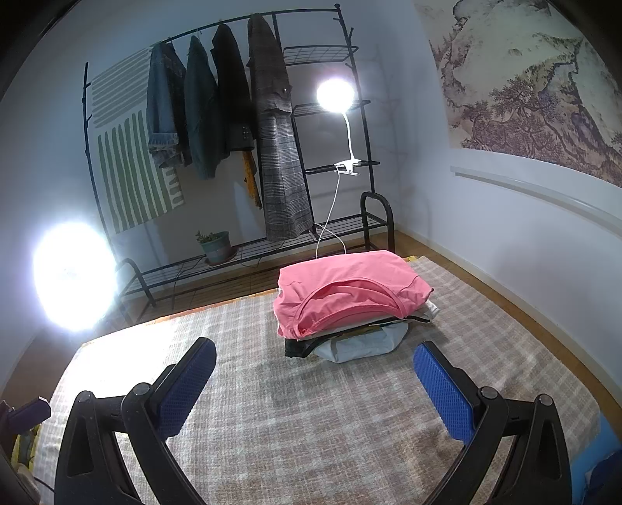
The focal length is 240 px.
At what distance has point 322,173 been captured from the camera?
1.433 meters

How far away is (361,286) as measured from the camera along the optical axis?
41.5cm

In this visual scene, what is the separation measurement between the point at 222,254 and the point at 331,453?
1.007 metres

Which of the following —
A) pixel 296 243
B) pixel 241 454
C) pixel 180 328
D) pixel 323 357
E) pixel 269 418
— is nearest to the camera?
pixel 241 454

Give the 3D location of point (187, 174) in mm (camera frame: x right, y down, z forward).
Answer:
(-759, -581, 1243)

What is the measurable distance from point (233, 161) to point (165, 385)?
1464 millimetres

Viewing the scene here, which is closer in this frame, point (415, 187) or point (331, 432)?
point (331, 432)

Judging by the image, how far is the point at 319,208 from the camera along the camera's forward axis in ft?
5.033

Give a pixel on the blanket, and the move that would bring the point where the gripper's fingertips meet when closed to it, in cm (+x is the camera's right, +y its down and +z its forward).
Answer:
(311,427), offset (-0.1, 16.9, 13.3)

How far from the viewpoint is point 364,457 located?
0.211 m

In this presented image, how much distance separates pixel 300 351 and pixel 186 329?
0.305 metres

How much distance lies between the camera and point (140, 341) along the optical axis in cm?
46.8

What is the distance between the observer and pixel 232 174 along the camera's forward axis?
4.327 feet

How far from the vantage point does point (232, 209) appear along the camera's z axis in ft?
4.634

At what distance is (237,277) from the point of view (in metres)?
1.392

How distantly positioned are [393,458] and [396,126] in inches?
65.35

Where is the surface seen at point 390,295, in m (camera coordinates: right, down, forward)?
(0.131, 0.042, 0.379)

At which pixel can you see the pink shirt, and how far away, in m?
(345, 287), 0.418 m

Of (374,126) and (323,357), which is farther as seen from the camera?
(374,126)
